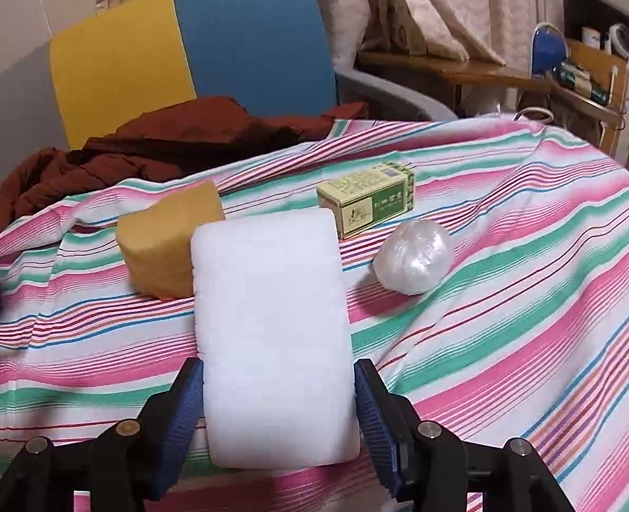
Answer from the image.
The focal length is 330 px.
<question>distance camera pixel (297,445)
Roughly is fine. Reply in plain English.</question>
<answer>The estimated depth of pixel (297,445) from the camera is 10 centimetres.</answer>
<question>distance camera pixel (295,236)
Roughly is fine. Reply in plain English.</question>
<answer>The estimated depth of pixel (295,236) from the camera is 12 centimetres.</answer>
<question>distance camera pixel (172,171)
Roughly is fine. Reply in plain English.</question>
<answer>The estimated depth of pixel (172,171) from the camera is 39 centimetres.</answer>
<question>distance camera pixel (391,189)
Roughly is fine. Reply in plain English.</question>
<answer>The estimated depth of pixel (391,189) from the camera is 23 centimetres.</answer>
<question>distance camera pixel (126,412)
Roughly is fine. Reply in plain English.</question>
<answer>The estimated depth of pixel (126,412) from the camera is 13 centimetres.</answer>
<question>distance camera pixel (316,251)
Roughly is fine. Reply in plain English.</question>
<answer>The estimated depth of pixel (316,251) from the camera is 12 centimetres.</answer>
